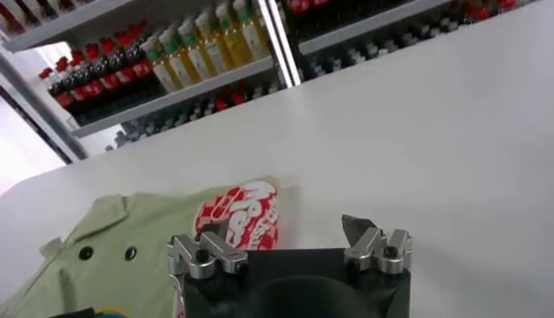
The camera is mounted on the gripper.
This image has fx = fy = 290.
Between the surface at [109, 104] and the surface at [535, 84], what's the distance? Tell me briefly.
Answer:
Best guess: 50.2 inches.
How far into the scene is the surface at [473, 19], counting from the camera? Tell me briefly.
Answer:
Roughly 38.5 inches.
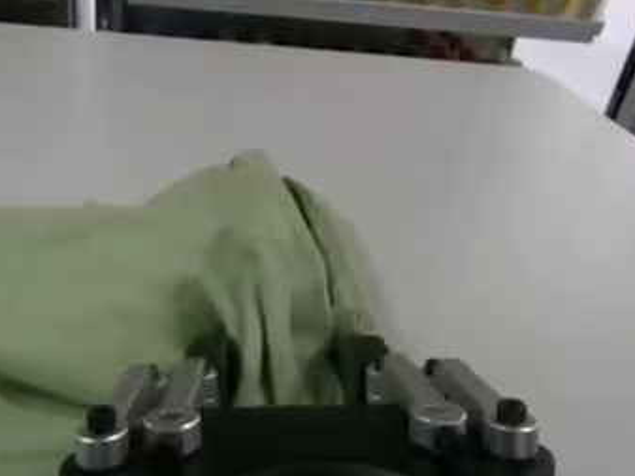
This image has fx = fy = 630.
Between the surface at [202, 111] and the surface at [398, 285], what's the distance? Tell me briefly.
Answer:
Best guess: 8.1 inches.
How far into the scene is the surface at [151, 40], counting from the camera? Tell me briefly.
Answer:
Roughly 21.0 inches.
